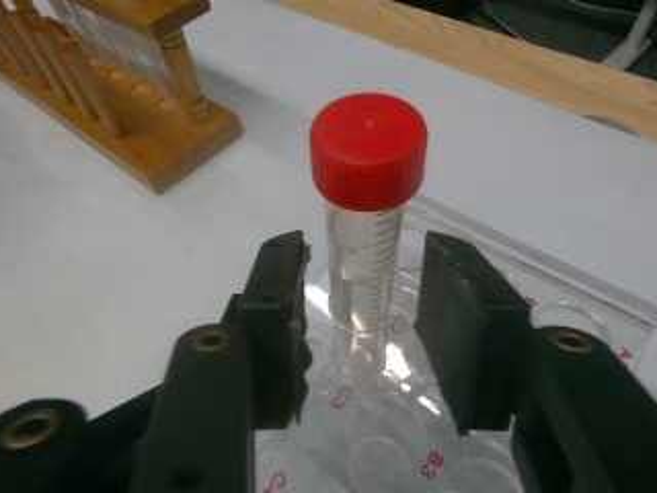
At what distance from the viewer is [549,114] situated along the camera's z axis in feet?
0.905

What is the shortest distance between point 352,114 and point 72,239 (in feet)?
0.694

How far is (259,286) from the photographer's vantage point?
79 millimetres

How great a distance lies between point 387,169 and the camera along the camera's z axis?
0.073 m

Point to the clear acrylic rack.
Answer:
[540,294]

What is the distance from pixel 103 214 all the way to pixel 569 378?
0.806ft

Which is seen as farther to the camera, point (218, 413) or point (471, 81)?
point (471, 81)

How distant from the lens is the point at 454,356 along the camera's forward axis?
0.273 ft

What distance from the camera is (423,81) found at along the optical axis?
11.98 inches

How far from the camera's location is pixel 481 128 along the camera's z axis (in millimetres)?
271

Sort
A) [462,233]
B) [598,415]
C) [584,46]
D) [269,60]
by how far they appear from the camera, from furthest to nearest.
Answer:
[584,46] > [269,60] > [462,233] > [598,415]

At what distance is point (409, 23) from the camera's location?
393 millimetres

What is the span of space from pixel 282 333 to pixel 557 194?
21.1 centimetres

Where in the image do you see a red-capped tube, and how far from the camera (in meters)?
(364, 220), 0.084 meters

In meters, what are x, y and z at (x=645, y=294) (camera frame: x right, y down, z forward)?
(0.139, 0.021, 0.197)

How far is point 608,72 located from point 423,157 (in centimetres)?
33.7

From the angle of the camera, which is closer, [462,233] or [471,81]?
[462,233]

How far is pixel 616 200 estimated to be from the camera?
231 millimetres

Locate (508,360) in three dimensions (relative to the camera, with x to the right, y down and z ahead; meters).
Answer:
(0.029, 0.019, 0.074)
